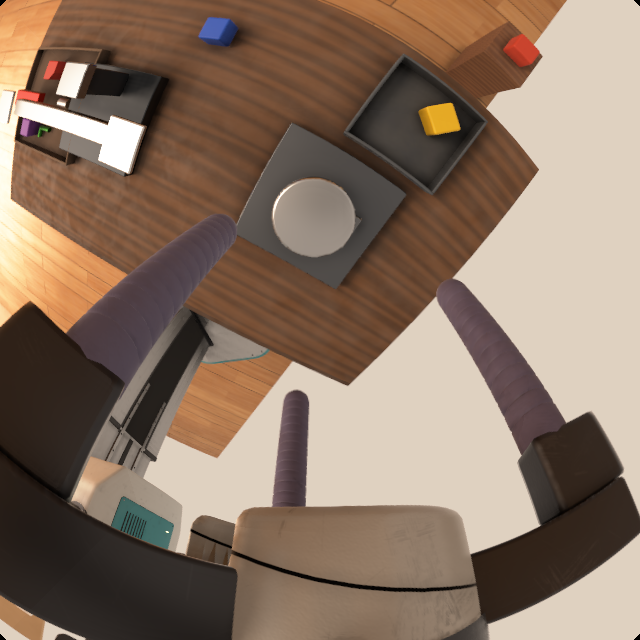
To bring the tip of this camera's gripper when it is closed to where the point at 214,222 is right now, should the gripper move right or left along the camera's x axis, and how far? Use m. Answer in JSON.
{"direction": "left", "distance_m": 0.042}

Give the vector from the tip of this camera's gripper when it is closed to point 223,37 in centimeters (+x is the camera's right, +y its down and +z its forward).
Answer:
(-11.2, -31.8, 3.0)

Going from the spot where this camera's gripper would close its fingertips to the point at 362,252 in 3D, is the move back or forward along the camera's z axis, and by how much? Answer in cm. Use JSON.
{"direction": "forward", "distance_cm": 19.5}

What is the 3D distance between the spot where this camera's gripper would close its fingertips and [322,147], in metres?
0.227

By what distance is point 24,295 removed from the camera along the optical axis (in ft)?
4.637

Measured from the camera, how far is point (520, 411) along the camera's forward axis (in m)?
0.061

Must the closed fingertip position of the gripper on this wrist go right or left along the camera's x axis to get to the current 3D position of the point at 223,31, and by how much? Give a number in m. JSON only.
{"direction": "left", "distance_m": 0.111}

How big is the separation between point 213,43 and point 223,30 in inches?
1.19

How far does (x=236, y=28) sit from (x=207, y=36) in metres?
0.040

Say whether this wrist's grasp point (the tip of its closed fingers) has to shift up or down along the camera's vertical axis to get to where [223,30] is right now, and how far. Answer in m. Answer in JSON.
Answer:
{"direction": "up", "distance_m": 0.321}

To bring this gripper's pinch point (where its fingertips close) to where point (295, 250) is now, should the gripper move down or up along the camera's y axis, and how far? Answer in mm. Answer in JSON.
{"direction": "up", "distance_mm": 73}

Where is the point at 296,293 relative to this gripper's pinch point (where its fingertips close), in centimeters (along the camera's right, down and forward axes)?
(-3.7, -3.5, 25.5)

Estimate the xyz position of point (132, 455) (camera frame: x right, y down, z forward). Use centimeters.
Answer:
(-56.7, 40.9, 60.7)

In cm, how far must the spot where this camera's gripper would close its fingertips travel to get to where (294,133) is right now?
23.8

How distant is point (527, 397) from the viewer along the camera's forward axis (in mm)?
61

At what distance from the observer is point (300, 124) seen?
261 mm

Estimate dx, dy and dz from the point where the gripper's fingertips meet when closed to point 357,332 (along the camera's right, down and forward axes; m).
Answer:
(0.058, 0.024, 0.291)

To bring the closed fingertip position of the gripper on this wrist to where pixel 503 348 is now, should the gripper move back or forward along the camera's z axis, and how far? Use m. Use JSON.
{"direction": "back", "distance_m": 0.063}

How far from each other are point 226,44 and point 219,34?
0.077ft

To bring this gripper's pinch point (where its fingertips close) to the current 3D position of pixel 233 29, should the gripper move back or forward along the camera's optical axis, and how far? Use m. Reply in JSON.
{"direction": "forward", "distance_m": 0.032}
